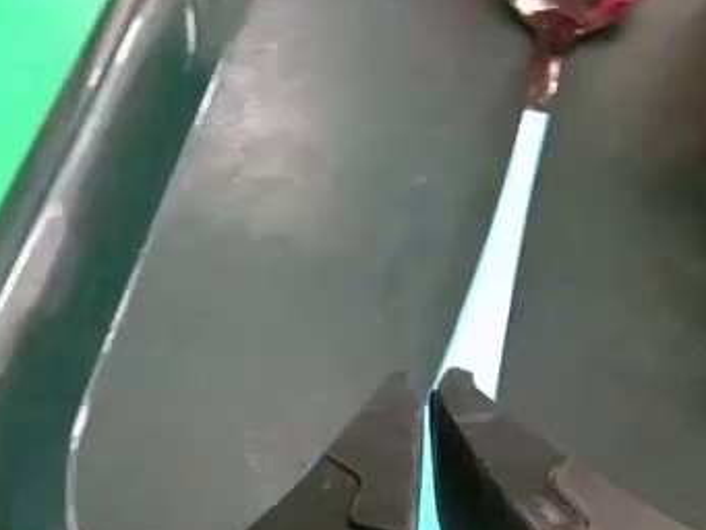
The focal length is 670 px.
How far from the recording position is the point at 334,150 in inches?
6.13

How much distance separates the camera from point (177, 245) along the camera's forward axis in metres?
0.15

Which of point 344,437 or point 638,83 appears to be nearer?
point 344,437

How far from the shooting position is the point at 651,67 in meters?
0.15

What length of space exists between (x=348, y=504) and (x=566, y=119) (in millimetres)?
114

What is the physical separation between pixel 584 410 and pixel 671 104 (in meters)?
0.07

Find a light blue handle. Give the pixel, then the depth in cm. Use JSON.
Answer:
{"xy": [497, 255], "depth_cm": 13.8}

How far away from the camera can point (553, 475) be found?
6.9 centimetres

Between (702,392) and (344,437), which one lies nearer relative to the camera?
(344,437)

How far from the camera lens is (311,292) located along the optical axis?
0.14 m

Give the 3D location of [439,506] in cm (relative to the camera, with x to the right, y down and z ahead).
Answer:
(1.2, 3.4, 9.3)

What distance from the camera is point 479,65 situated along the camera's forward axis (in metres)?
0.16

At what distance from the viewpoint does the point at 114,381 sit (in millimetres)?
136

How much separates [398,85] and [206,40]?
0.05m

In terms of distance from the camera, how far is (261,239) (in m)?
0.15

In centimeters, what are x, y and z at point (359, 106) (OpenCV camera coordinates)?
(0.2, -3.7, 16.0)

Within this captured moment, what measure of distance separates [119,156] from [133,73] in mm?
20
